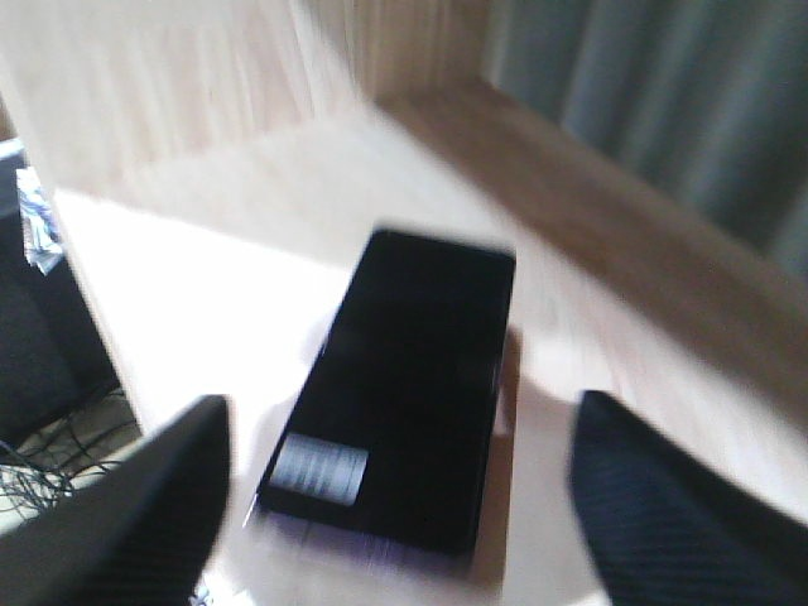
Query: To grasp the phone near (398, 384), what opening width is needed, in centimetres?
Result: 7.6
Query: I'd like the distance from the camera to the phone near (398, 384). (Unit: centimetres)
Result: 25.4
